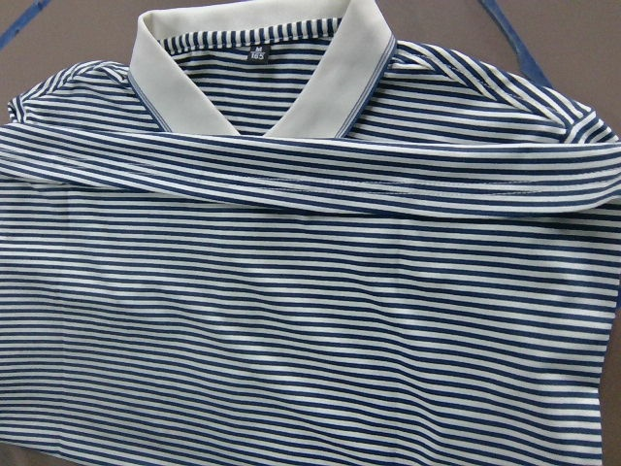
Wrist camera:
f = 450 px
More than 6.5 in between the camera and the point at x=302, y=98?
Yep
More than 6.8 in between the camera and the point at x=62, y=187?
Yep
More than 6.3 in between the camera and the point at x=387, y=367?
Yep
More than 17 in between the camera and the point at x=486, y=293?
Nope
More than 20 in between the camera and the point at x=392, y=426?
Nope
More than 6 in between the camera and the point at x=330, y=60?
Yep
